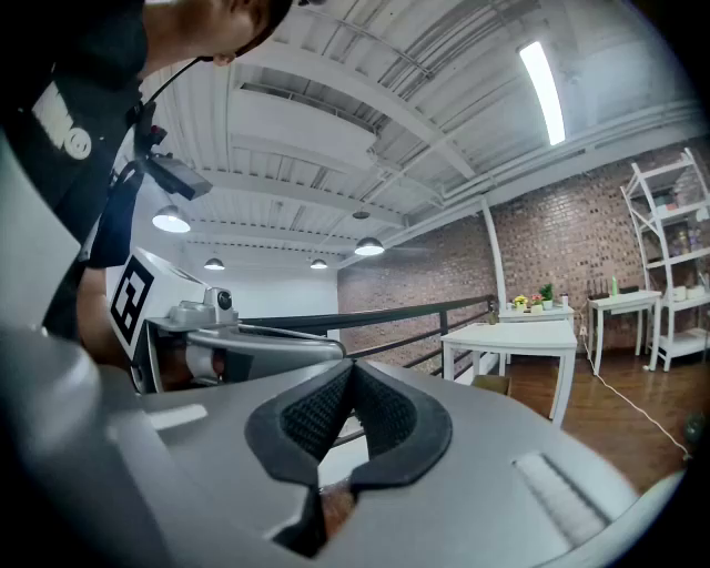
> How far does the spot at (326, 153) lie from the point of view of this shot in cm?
Approx. 198 cm.
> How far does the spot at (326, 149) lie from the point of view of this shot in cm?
Approx. 191 cm.
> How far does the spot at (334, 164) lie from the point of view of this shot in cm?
Approx. 223 cm.
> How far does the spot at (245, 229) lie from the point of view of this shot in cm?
Approx. 393 cm.
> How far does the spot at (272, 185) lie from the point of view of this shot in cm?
Approx. 267 cm.
